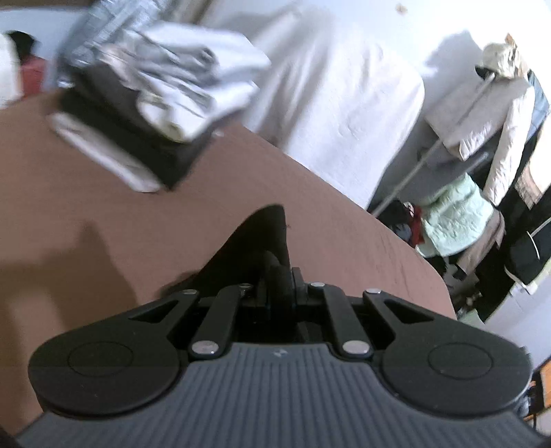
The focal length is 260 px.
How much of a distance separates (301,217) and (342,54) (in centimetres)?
65.9

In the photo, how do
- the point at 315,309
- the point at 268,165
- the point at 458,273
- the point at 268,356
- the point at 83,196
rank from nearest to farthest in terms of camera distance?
1. the point at 268,356
2. the point at 315,309
3. the point at 83,196
4. the point at 268,165
5. the point at 458,273

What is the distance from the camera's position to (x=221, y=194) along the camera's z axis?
49.1 centimetres

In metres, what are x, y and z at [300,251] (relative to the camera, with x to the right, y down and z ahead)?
(0.043, 0.070, 0.510)

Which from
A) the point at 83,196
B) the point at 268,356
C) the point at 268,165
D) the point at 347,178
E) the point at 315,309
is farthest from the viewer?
the point at 347,178

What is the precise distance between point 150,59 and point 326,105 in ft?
2.265

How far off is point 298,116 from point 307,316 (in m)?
0.873

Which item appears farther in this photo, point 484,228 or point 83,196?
point 484,228

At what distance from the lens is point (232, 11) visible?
102.7 centimetres

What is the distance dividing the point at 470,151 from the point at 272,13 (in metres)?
1.133

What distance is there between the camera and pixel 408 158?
118.3cm

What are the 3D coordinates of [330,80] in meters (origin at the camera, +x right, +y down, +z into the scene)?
(0.186, -0.488, 0.831)

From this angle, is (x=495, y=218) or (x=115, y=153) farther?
(x=495, y=218)

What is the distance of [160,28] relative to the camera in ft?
1.039

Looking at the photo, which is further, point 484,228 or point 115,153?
point 484,228

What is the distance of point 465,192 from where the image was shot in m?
1.096

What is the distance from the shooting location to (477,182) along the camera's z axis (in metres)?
1.063

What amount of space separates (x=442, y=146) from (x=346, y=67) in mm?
577

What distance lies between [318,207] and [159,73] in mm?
510

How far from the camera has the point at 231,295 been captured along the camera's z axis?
0.305 ft

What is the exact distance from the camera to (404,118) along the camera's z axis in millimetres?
912

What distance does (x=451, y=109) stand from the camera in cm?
99.2

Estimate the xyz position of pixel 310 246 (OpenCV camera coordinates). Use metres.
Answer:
(0.066, 0.065, 0.540)
